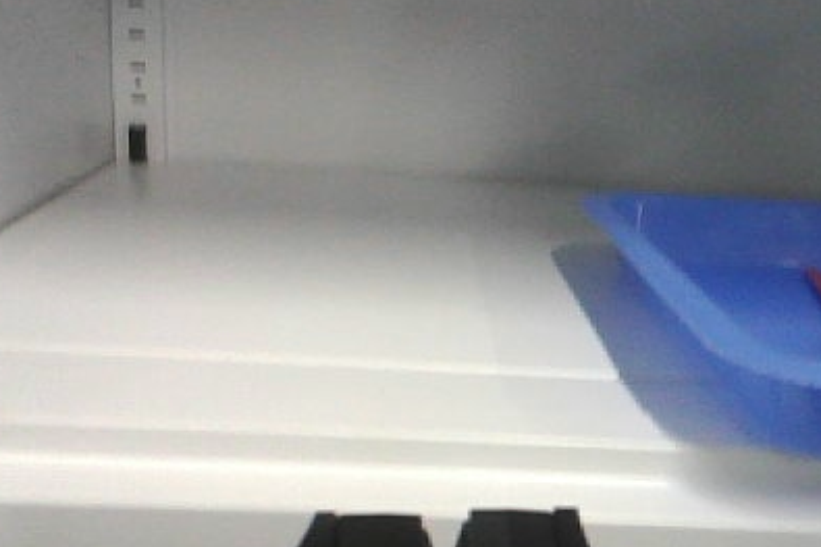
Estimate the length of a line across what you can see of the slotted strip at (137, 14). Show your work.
Physical size ≈ 3.0 cm
Endpoints: (111, 15), (163, 14)
Size in the image = √((163 − 111)² + (15 − 14)²) = 52 px
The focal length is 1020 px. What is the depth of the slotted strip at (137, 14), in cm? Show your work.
Distance from the camera = focal length × physical size / size in the image = 1020 × 3.0 / 52 = 58.8 cm
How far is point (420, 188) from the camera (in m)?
0.624
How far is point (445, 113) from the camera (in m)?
0.654
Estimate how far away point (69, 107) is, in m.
0.544
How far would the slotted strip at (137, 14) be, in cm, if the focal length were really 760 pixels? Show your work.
Distance from the camera = focal length × physical size / size in the image = 760 × 3.0 / 52 = 43.8 cm
